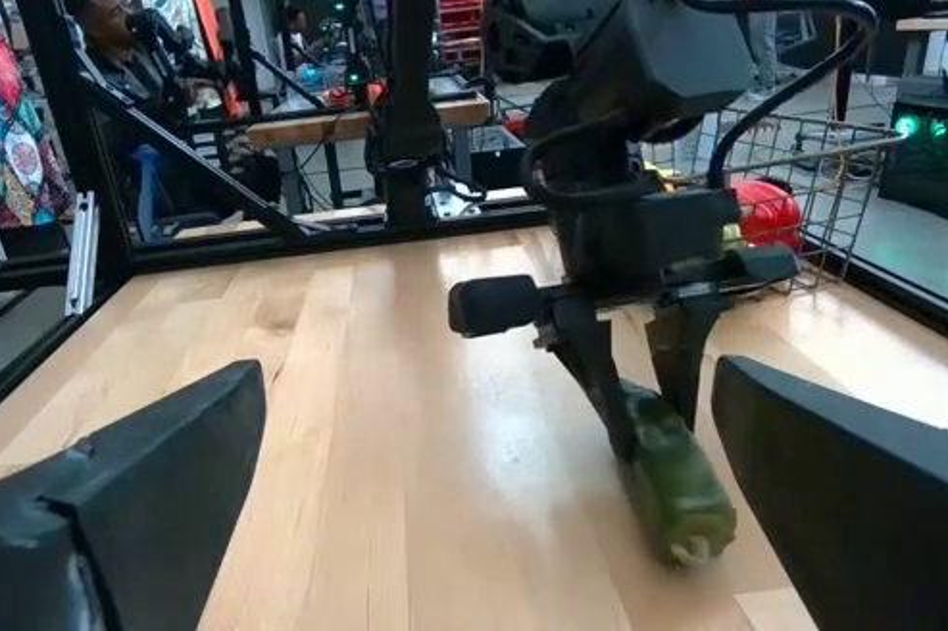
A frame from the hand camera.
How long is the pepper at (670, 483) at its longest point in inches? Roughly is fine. 4
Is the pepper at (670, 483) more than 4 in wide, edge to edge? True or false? false
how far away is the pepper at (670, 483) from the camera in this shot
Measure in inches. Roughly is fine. 11
